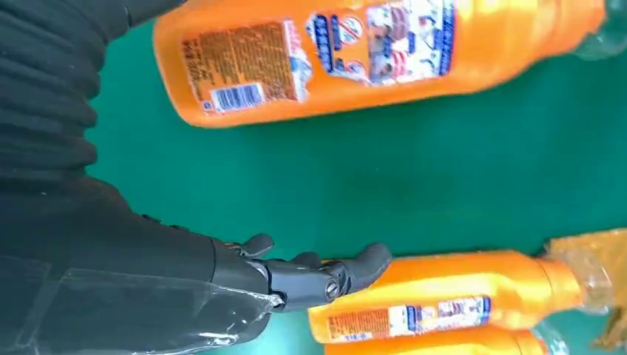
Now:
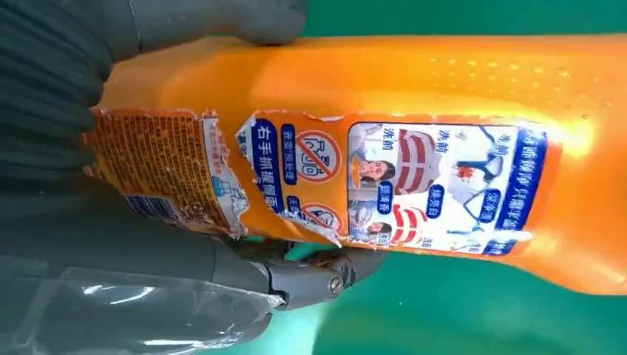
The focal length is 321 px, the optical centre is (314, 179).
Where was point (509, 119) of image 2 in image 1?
out of view
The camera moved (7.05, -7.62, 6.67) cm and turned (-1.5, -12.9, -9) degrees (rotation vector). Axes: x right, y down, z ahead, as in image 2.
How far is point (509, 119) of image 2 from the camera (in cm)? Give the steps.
Match in image 1: out of view, so can't triangulate
Depth by eye ≈ 7.5 cm
